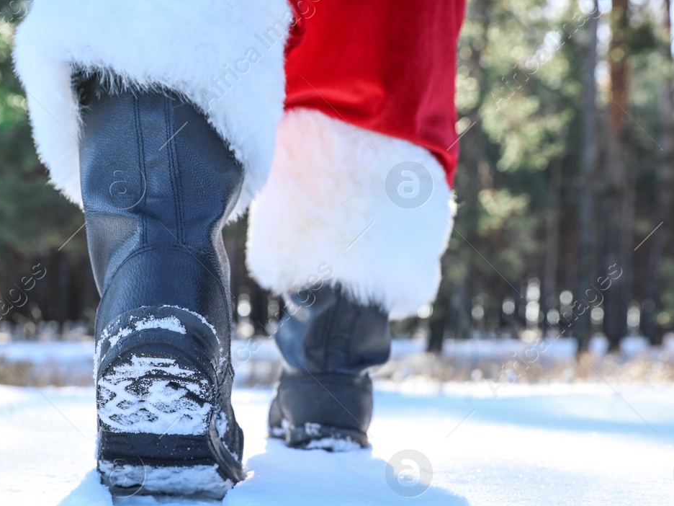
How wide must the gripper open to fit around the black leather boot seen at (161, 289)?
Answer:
0.091 m
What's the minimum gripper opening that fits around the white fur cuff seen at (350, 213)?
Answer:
0.189 m
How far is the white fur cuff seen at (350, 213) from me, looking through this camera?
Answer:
0.862 m
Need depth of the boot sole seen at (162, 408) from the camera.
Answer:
0.585 m
